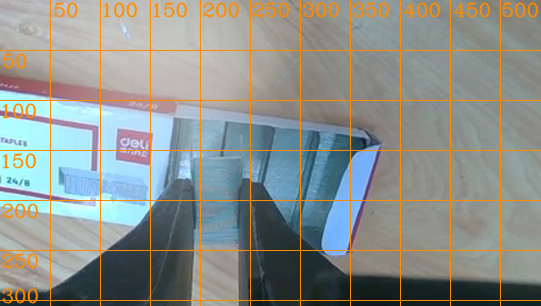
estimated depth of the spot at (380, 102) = 15.8cm
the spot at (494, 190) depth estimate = 17.2cm
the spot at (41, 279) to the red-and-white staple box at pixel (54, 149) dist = 6.1cm
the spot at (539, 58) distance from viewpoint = 15.3cm
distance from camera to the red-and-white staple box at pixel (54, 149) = 15.0cm
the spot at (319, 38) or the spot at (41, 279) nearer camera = the spot at (319, 38)
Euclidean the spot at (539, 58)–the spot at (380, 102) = 4.2cm
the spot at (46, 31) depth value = 14.6cm
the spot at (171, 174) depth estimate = 15.8cm
